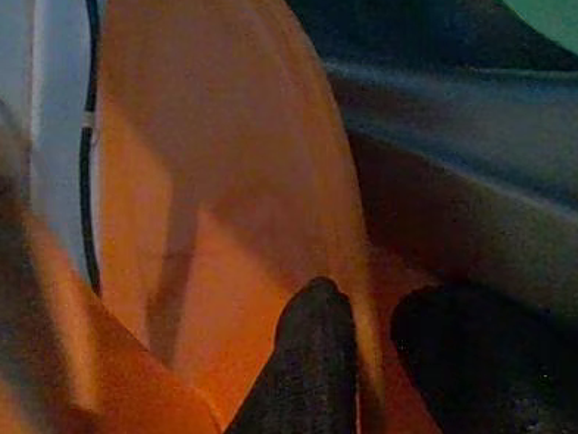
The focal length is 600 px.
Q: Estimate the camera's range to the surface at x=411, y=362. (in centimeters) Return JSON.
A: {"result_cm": 8.5}
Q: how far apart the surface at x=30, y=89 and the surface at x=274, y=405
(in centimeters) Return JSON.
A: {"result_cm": 34.9}
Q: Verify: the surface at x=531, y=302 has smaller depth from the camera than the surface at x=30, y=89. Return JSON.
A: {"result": true}
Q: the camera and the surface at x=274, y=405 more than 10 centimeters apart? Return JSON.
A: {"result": false}
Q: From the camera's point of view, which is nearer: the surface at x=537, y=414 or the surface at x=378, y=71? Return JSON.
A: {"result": "surface at x=537, y=414"}
